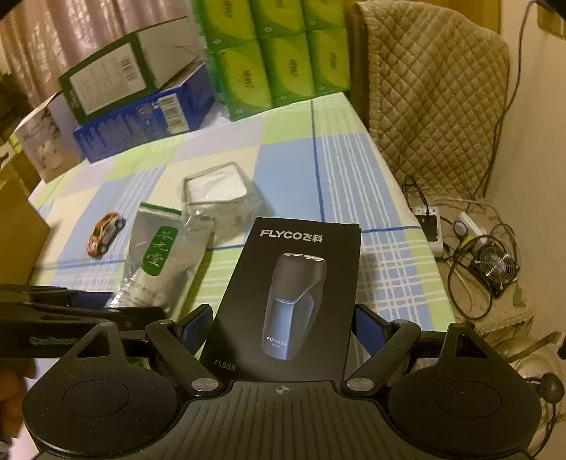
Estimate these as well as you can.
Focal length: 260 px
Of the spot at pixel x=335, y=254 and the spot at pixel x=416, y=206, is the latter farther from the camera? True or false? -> true
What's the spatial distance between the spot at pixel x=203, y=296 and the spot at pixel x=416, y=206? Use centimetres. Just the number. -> 58.0
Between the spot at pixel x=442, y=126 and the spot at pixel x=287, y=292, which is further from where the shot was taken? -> spot at pixel x=442, y=126
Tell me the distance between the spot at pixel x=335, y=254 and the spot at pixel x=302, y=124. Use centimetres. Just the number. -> 29.7
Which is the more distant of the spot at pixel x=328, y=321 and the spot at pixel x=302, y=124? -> spot at pixel x=302, y=124
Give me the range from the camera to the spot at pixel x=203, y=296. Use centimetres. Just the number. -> 21.6
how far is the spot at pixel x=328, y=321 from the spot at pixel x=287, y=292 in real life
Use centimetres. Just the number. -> 2.4
